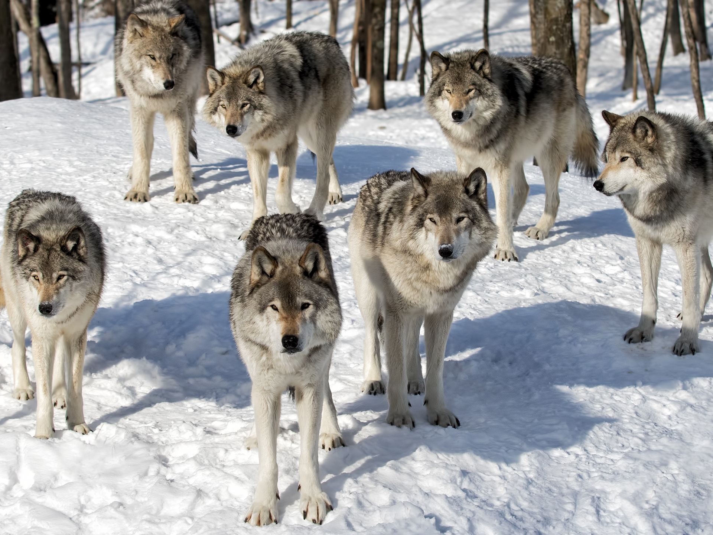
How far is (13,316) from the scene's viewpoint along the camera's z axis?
534 cm

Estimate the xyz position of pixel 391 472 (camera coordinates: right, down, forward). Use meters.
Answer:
(0.20, 1.16, 4.34)

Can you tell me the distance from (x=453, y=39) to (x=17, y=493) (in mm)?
26048

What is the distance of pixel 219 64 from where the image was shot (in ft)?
92.0

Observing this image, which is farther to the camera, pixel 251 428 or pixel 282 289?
pixel 251 428

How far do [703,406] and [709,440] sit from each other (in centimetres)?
47

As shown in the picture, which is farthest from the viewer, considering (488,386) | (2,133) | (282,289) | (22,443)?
(2,133)

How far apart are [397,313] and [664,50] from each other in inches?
701

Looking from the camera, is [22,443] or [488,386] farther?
[488,386]

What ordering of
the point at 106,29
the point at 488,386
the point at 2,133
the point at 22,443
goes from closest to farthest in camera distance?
the point at 22,443 < the point at 488,386 < the point at 2,133 < the point at 106,29

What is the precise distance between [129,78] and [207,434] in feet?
16.7

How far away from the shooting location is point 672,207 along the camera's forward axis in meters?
5.96

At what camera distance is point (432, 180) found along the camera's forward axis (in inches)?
202

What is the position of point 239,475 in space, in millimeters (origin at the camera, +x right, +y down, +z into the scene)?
(-651, 1156, 4297)

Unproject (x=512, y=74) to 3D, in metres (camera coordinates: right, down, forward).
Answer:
(1.67, -2.06, 8.18)

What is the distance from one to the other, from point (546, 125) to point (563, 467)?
477 cm

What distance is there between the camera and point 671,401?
5363 millimetres

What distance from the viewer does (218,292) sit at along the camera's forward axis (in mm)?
7045

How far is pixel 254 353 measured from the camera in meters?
3.96

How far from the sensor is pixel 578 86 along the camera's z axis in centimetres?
1541

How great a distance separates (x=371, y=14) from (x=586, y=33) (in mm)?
6541

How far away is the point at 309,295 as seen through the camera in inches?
153

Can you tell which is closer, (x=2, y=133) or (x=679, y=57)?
(x=2, y=133)
